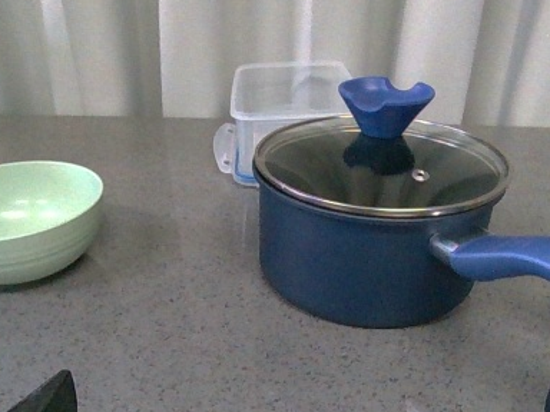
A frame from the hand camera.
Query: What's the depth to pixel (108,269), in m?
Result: 0.430 meters
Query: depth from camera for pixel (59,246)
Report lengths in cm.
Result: 38.9 centimeters
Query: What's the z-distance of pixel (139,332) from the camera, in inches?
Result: 14.3 inches
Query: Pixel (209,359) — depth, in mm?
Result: 340 millimeters
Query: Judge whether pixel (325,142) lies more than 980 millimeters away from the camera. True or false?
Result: false
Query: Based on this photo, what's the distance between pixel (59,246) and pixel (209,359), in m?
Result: 0.137 meters
